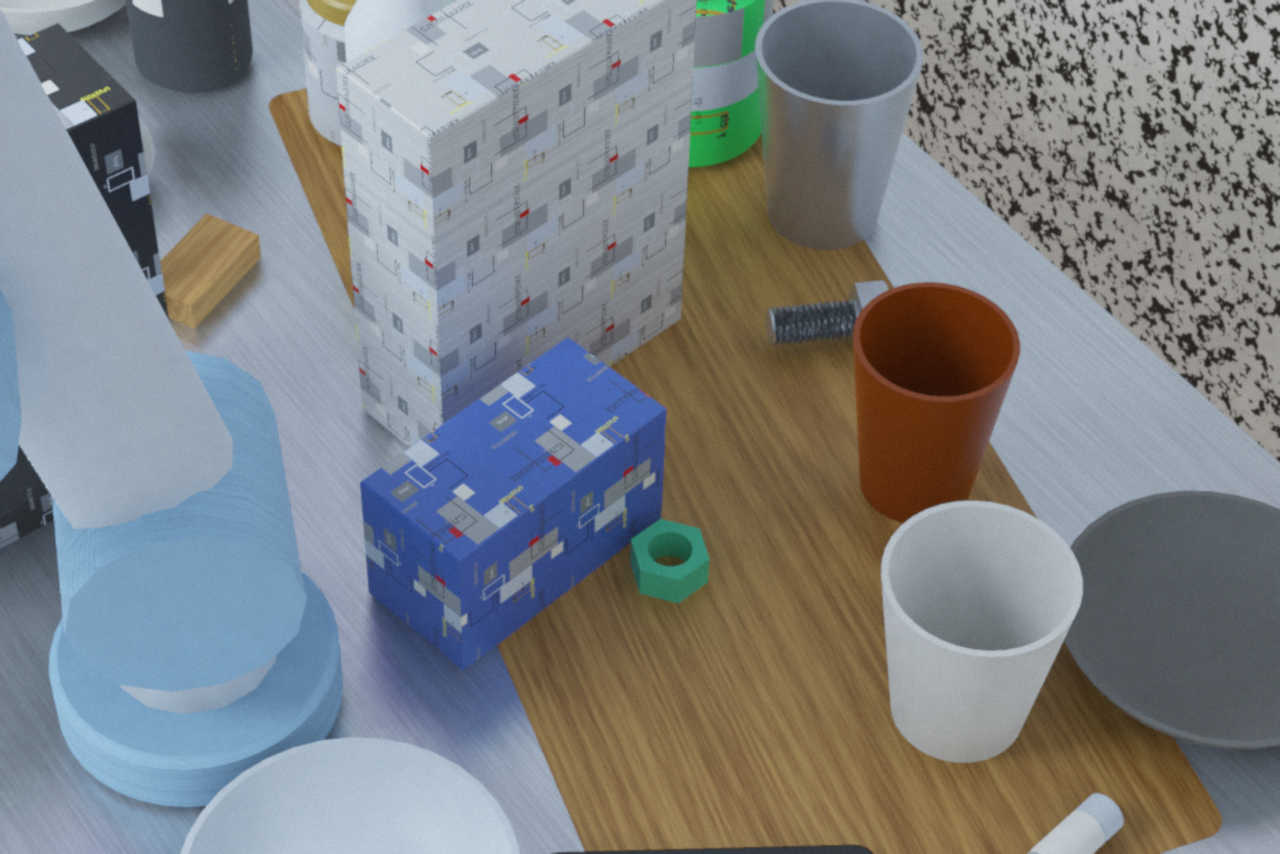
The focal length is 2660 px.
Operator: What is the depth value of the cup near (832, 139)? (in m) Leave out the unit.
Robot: 1.298
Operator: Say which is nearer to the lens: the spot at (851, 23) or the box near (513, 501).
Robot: box near (513, 501)
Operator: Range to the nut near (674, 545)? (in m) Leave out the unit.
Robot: 1.219
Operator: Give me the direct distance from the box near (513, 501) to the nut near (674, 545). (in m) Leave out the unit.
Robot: 0.106
